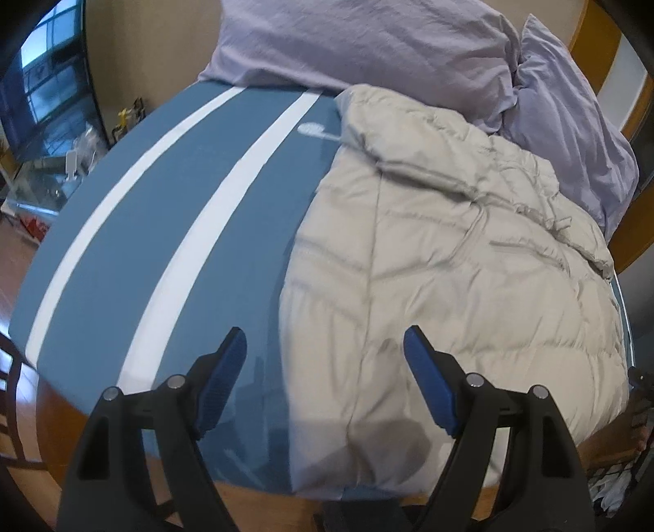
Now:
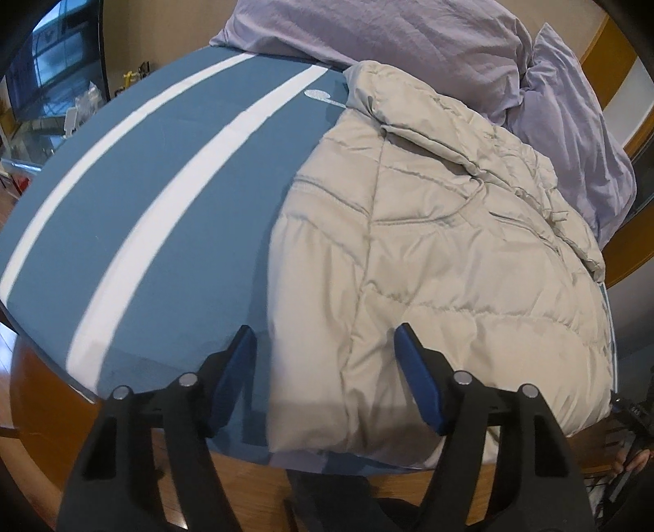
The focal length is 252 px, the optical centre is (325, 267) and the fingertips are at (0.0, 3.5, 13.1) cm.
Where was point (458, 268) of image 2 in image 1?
[458, 312]
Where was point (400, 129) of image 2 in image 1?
[395, 167]
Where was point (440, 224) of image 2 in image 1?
[439, 269]
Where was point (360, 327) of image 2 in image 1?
[363, 386]
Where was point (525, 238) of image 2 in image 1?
[526, 265]
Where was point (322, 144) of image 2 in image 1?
[319, 195]
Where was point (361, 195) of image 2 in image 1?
[359, 252]
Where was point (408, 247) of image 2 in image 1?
[408, 300]
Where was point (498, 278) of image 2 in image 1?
[497, 315]
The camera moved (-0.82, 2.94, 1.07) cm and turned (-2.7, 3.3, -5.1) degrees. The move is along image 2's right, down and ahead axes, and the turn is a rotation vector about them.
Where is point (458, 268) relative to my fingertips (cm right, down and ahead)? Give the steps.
In image 1: (458, 312)
Lens distortion: too large to triangulate
Estimated depth ≈ 14.4 cm
Right of the camera ≈ 8.4 cm
Down from the camera ≈ 0.1 cm
Offset = (right, down, depth) − fingertips = (8.4, 0.1, 14.4) − (0.0, 3.5, 13.1) = (8.4, -3.4, 1.3) cm
Between the fingers? no
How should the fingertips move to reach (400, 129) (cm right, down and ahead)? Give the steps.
In image 1: (395, 167)
Lens distortion: too large to triangulate
Estimated depth ≈ 19.8 cm
Right of the camera ≈ 6.9 cm
Down from the camera ≈ -12.5 cm
Offset = (right, down, depth) − fingertips = (6.9, -12.5, 19.8) − (0.0, 3.5, 13.1) = (6.9, -16.0, 6.7) cm
Between the fingers? no
